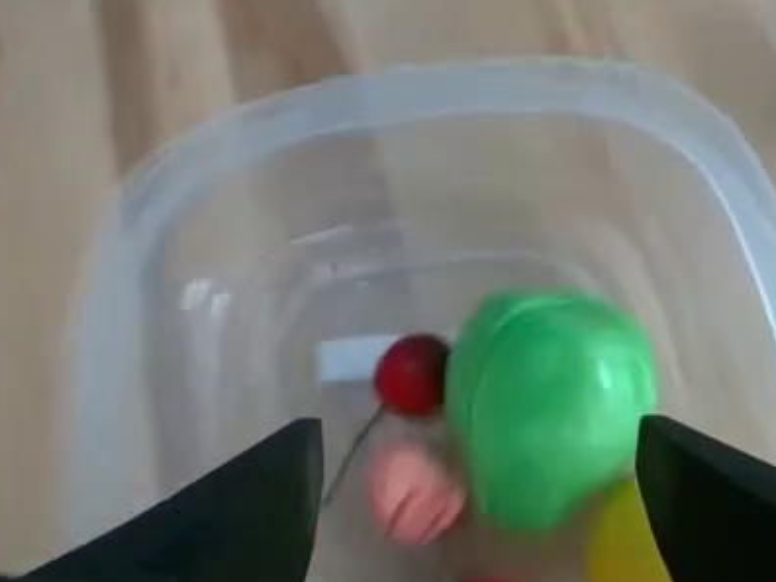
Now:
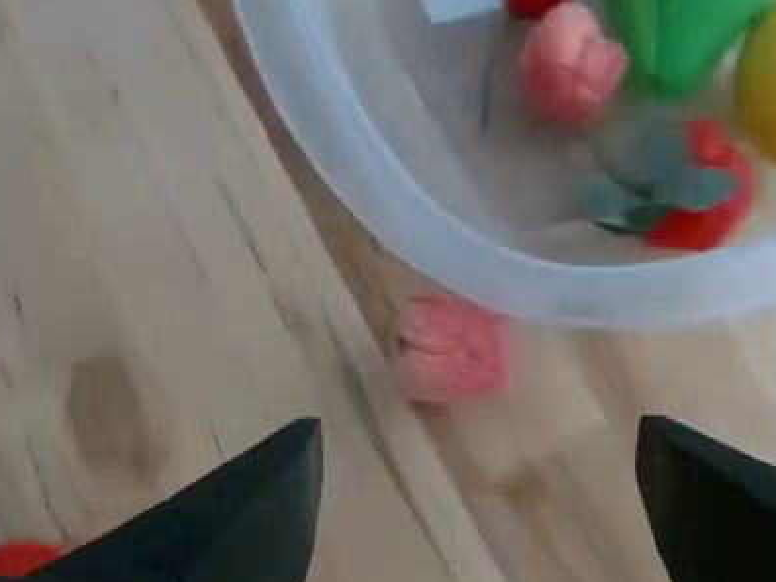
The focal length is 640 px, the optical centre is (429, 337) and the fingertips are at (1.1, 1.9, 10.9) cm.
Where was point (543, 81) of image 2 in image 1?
[373, 508]
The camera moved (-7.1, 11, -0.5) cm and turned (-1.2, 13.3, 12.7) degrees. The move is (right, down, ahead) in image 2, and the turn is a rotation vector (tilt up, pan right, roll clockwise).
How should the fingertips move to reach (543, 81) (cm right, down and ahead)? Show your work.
Match in image 1: (373, 508)
Lens distortion: small
Corrected for the turn = (373, 508) rotated by (1.2, -13.3, -12.7) degrees = (259, 526)
Parallax in y = 526 - 81 = 445 px
Pixels from centre = 526 - 337 = 189 px
Depth = (focal length * move down - pixels from centre * move ahead) / parallax = (640 * 11 - 189 * (-0.5)) / 445 = (7040 - (-94.5)) / 445 = 7134.5 / 445 = 16.0 cm
Right of the camera = (x - centre x) * depth / focal length = (543 - 429) * 16.0 / 640 = 2.9 cm
Down from the camera = (y - centre y) * depth / focal length = (81 - 337) * 16.0 / 640 = -6.4 cm
Offset = (right, down, depth) - fingertips = (2.9, -6.4, 16.0) - (1.1, 1.9, 10.9) = (1.8, -8.3, 5.1) cm
Would closing now pinch that exact spot? no
